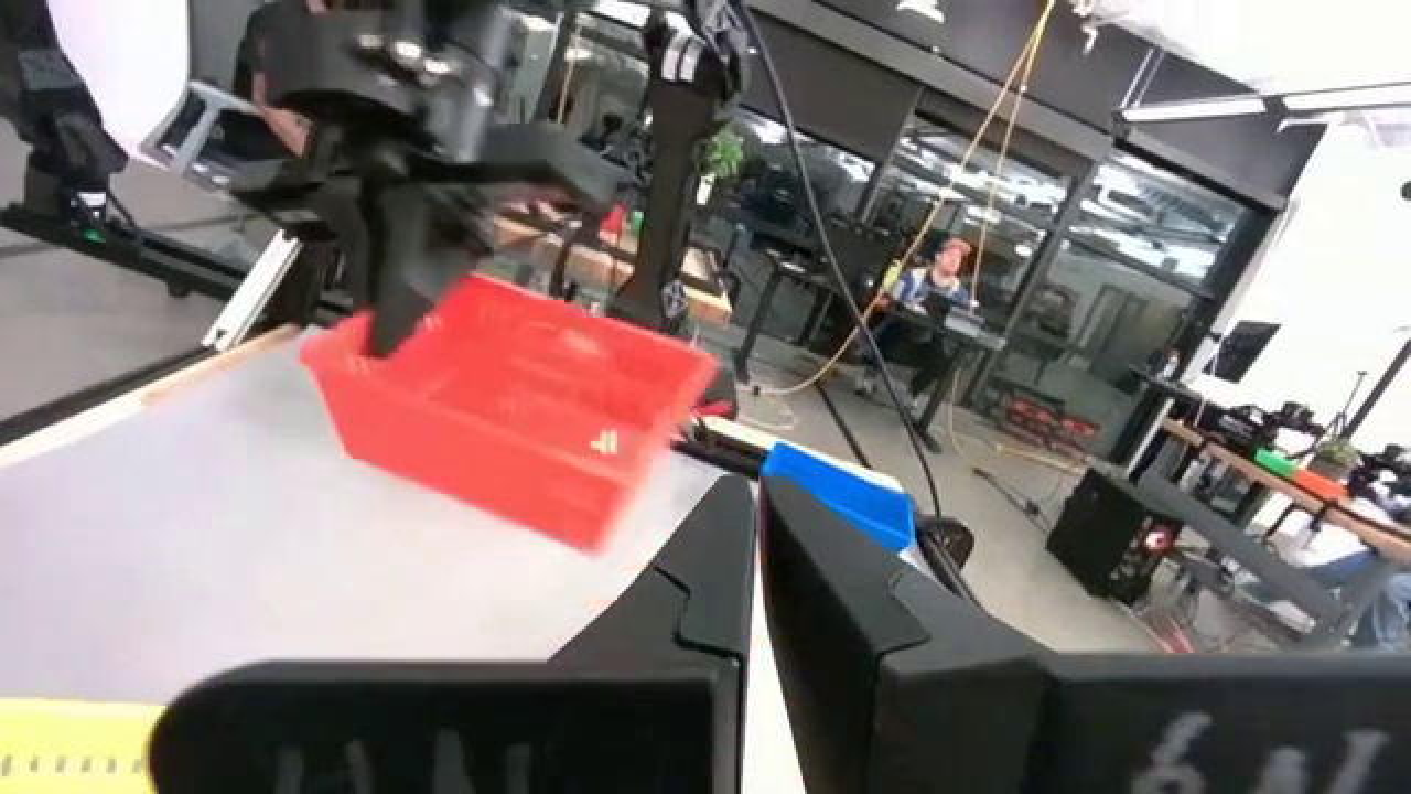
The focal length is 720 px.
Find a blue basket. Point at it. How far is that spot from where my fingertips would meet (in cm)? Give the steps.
Where the fingertips would meet: pixel (770, 515), depth ≈ 10.9 cm
Blue basket: pixel (874, 506), depth ≈ 71.7 cm
Ahead = object depth − fingertip depth = 71.7 − 10.9 = 60.8 cm
Right of the fingertips ≈ 16.3 cm
Down from the fingertips ≈ 9.5 cm
Distance = √(ahead² + right² + down²) = √(60.8² + 16.3² + 9.5²) = 63.7 cm
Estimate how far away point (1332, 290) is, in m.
3.432
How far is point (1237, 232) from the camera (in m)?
3.978
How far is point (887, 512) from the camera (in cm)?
71.4
